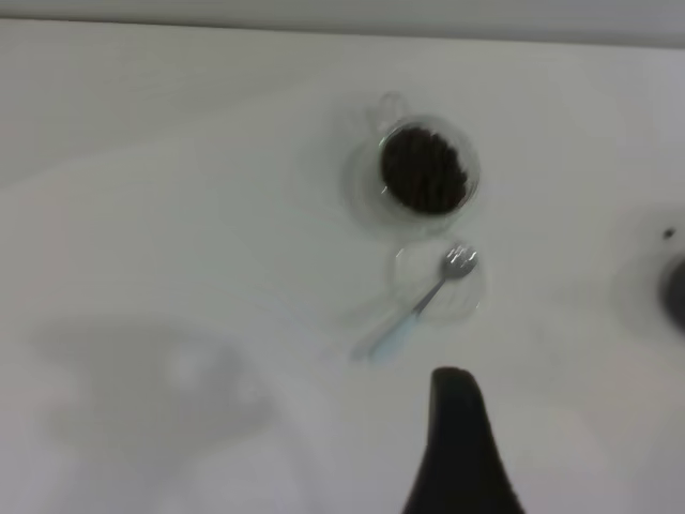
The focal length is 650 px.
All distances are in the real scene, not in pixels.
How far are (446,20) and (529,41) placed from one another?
3.62 inches

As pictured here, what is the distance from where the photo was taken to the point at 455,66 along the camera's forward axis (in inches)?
25.07

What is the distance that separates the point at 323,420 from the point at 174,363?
0.431 ft

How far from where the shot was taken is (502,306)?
1.977 ft

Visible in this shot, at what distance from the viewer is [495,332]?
597 mm

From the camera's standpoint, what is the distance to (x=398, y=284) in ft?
1.918

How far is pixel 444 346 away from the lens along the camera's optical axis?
584mm

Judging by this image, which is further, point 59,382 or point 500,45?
point 500,45

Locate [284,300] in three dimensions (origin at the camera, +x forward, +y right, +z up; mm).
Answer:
(561, -56, -31)

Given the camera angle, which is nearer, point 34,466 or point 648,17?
point 34,466

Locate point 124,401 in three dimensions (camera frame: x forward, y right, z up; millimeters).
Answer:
(522, -178, -108)

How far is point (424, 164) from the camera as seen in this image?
1.727 ft

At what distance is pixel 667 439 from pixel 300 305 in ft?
1.195

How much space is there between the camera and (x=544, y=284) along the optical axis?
0.615m

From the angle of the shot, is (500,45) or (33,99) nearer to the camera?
(33,99)

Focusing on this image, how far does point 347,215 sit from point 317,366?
5.37 inches

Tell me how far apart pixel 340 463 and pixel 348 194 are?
233 mm

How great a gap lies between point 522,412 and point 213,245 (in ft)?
1.018

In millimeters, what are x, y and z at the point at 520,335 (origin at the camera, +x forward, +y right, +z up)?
(602, 156, -65)

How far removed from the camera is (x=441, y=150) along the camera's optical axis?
1.749 feet

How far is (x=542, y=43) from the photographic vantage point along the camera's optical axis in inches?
26.26
